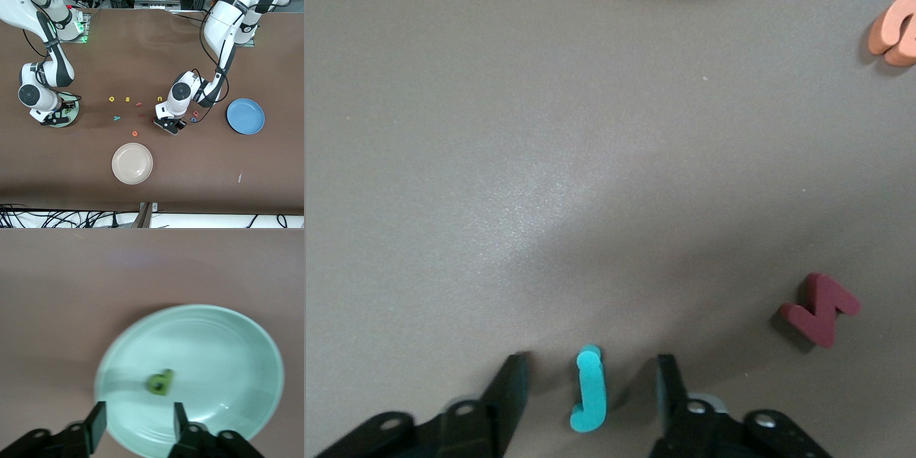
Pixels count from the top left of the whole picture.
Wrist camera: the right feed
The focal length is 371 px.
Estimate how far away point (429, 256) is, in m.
0.156
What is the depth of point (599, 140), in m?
0.156
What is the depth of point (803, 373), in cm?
15.6
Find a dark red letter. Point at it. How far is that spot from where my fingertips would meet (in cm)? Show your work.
Where the fingertips would meet: at (590, 373), depth ≈ 16.4 cm
Dark red letter: at (821, 309), depth ≈ 15.0 cm
Ahead = object depth - fingertip depth = 15.0 - 16.4 = -1.4 cm
Right of the fingertips ≈ 9.6 cm
Down from the fingertips ≈ -3.1 cm
Distance = √(ahead² + right² + down²) = √((-1.4)² + 9.6² + (-3.1)²) = 10.2 cm
